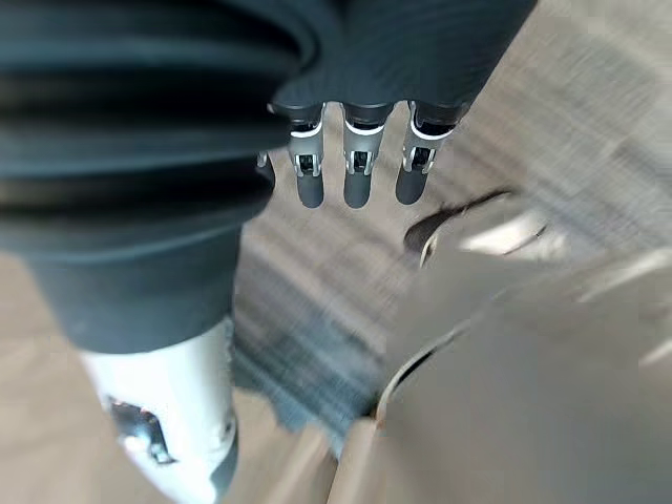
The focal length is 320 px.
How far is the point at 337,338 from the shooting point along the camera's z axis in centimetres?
65.1

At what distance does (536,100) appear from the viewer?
0.513 m

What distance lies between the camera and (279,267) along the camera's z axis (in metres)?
0.662

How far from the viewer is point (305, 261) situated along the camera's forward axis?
645 mm

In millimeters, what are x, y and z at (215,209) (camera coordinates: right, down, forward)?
(-20, -10, 57)

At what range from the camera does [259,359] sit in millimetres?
715

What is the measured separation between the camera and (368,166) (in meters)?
0.159

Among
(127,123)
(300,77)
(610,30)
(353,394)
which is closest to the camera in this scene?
(127,123)

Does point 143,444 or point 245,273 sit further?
point 245,273

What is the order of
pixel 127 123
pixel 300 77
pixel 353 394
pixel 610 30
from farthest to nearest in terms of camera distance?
pixel 353 394 → pixel 610 30 → pixel 300 77 → pixel 127 123

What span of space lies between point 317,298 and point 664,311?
0.531m

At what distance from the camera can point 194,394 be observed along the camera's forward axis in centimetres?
7.8

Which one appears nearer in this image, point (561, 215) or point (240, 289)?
point (561, 215)

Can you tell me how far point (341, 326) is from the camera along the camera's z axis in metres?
0.644

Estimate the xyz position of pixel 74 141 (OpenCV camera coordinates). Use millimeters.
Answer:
(-34, -17, 42)

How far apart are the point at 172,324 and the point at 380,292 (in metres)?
0.562

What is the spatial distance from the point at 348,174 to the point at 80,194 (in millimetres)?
134

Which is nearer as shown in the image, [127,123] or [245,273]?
[127,123]

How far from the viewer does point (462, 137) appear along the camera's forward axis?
1.811 ft

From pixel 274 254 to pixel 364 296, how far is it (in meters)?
0.206

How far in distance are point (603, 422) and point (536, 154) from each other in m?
0.518

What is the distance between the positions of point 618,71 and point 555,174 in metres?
0.166

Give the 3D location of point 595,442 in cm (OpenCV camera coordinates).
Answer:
(10.8, 7.2, 12.6)
